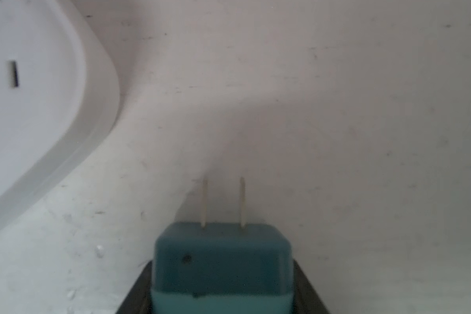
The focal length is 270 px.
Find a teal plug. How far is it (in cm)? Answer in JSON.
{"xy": [224, 266], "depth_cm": 7.4}
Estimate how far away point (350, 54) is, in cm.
10.5
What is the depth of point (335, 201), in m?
0.102
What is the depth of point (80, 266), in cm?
9.7
